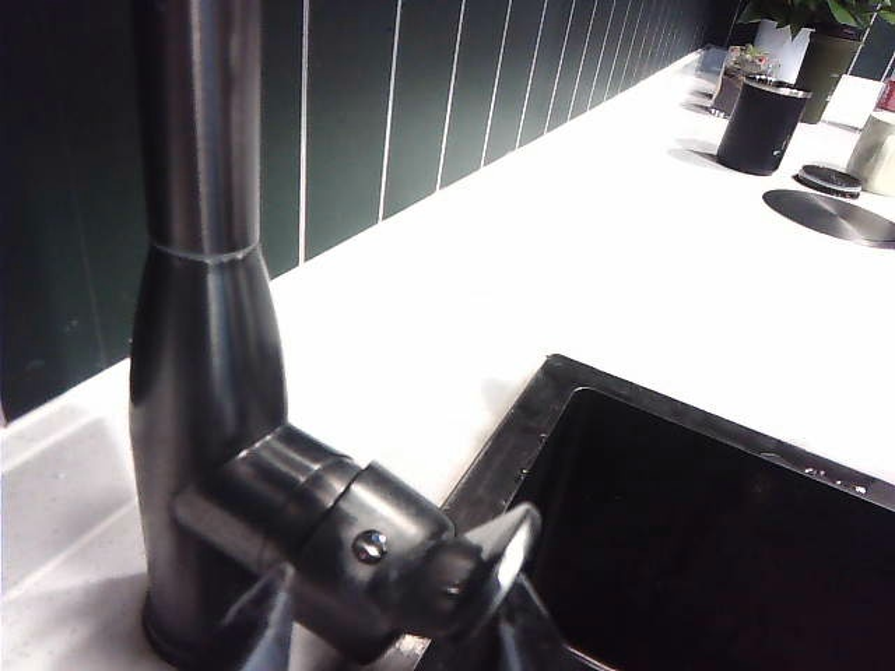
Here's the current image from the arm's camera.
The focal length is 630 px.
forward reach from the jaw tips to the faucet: 2 inches
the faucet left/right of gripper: left
